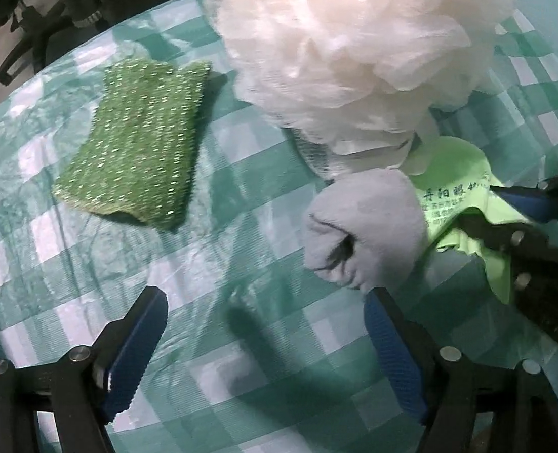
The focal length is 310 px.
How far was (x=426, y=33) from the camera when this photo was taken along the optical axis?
7.4 cm

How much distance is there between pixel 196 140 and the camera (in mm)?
175

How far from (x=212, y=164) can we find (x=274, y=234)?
5.3 cm

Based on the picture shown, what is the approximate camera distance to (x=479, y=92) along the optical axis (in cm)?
19.1

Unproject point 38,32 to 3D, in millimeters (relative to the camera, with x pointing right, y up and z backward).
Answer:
(-1001, 798, -813)

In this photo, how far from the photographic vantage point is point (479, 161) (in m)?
0.161

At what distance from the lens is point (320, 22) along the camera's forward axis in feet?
0.265

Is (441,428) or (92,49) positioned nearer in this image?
(441,428)

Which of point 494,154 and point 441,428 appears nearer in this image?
point 441,428

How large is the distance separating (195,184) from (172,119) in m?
0.041

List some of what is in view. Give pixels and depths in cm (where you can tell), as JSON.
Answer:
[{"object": "large white mesh bath pouf", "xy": [357, 2]}, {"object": "rolled grey sock", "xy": [367, 231], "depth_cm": 13.1}, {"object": "table", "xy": [266, 423], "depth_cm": 15.4}]

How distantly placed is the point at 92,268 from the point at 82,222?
29 mm

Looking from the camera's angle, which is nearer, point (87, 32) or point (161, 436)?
point (161, 436)

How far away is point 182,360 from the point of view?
0.157m

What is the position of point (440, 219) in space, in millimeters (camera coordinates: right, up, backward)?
(89, 3, -154)

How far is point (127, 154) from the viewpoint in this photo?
0.514 ft

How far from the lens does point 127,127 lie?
161mm

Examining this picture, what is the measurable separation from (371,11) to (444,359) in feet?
0.334
